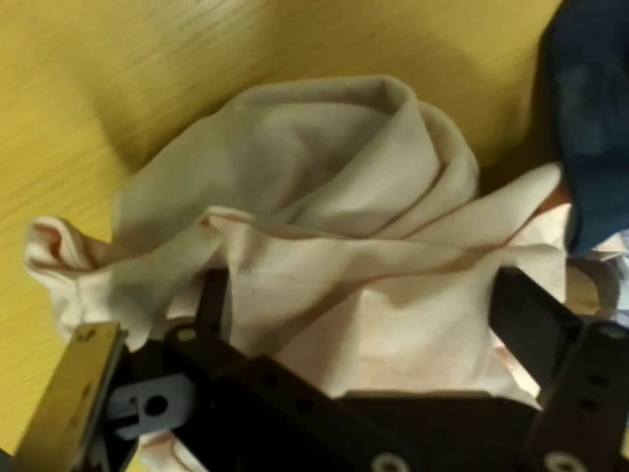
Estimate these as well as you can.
> So how far away from us is point 318,231 in this picture?
16.3 cm
> Calculate the distance from point 610,393 to point 250,170.
13.1 cm
> please estimate depth for point 309,423
7.9 cm
> Which lies at a shorter distance from the camera: point 250,170 or point 250,300?
Point 250,300
> camera to point 489,148 distance pls
24.9 cm
